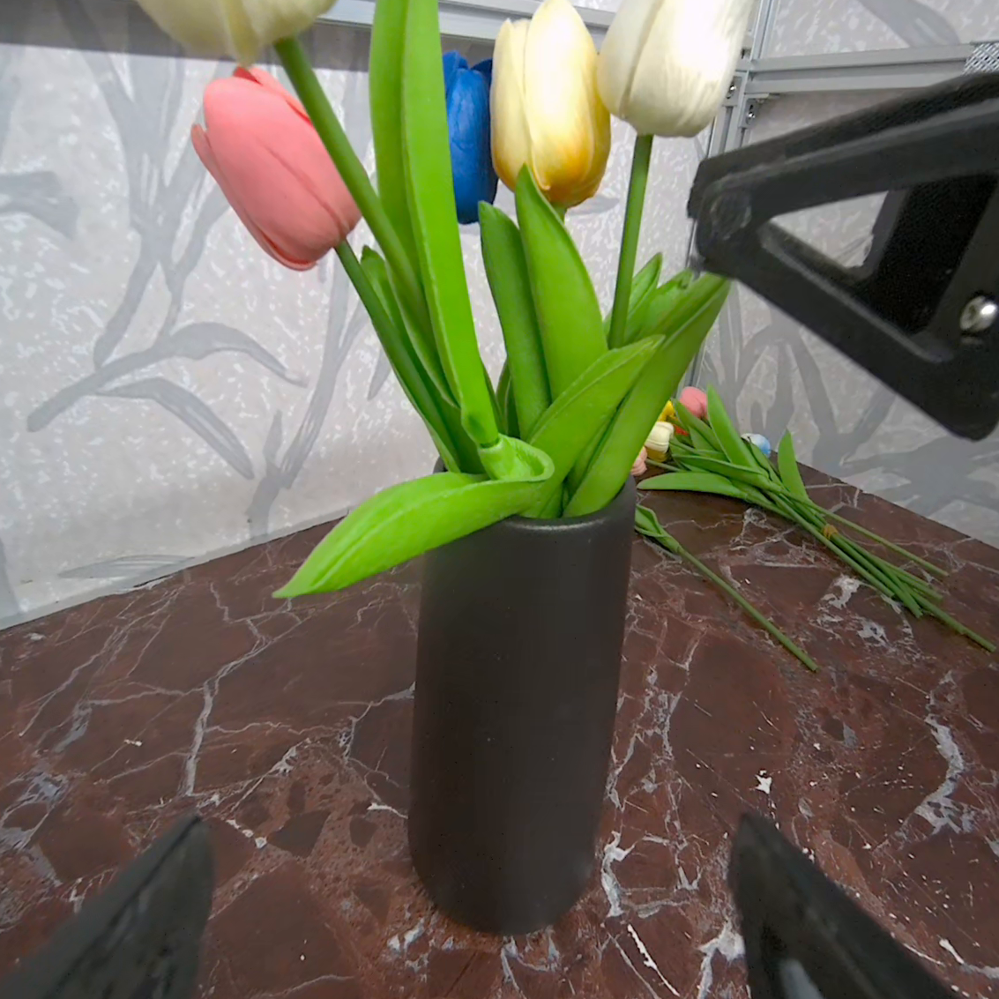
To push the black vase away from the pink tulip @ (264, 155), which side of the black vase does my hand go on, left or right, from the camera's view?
left
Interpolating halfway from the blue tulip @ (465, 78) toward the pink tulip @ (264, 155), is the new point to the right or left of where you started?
left
